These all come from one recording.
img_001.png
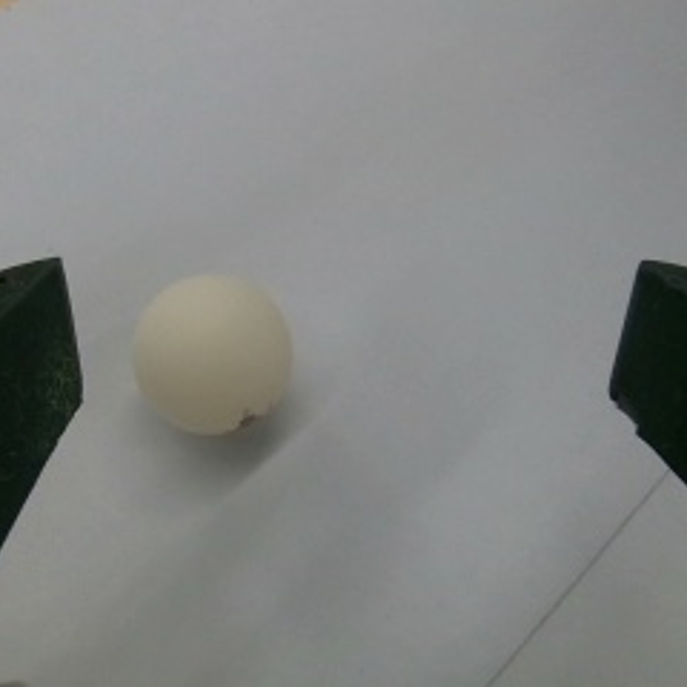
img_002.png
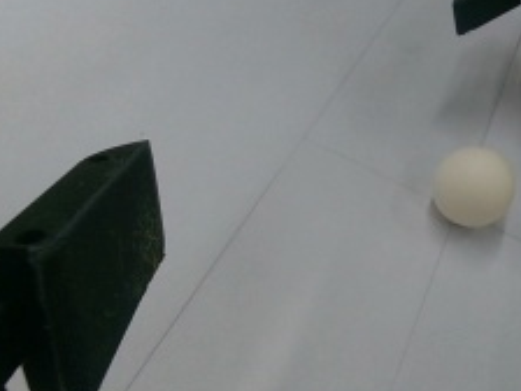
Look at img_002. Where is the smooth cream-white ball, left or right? right
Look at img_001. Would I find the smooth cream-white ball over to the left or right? left
